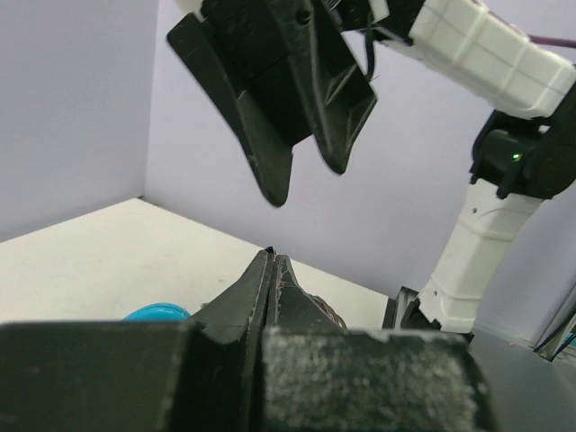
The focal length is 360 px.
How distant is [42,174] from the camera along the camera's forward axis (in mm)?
703

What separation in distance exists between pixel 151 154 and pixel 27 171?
333 millimetres

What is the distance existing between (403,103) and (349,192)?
213 mm

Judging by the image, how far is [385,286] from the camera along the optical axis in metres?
0.828

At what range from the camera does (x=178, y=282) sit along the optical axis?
666mm

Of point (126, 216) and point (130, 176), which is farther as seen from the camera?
point (130, 176)

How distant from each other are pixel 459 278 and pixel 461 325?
0.223 feet

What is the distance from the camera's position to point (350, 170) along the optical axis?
0.777 metres

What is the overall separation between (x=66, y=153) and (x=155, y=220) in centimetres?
23.9

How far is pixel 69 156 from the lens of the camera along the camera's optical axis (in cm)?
74.8

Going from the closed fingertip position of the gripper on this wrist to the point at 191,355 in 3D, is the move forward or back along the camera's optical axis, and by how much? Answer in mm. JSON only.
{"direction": "back", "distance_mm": 111}

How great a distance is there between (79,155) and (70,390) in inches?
34.25

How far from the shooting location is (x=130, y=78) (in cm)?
82.7

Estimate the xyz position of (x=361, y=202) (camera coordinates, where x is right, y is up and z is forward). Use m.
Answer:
(0.167, 0.040, 0.790)

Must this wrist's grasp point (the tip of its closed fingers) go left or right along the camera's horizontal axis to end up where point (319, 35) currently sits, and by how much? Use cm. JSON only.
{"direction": "right", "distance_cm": 2.3}

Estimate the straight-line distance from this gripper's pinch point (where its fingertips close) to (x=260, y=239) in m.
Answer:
0.769

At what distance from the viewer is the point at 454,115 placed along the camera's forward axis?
0.671 m

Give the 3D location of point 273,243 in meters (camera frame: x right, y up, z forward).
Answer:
(-0.033, -0.059, 0.905)

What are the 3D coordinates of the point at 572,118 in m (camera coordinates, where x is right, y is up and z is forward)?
(0.270, 0.096, 0.330)

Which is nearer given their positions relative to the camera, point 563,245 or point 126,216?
point 563,245

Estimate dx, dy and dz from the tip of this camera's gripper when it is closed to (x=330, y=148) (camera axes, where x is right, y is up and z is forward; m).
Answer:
(0.025, 0.050, 0.012)

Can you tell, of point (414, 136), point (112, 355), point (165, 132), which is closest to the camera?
point (112, 355)

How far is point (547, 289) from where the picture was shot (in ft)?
2.293

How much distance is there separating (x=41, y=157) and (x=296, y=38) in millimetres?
709

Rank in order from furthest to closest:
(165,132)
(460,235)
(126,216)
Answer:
(165,132) → (126,216) → (460,235)

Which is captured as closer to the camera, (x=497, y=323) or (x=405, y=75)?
(x=405, y=75)

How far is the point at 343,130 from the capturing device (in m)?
0.187
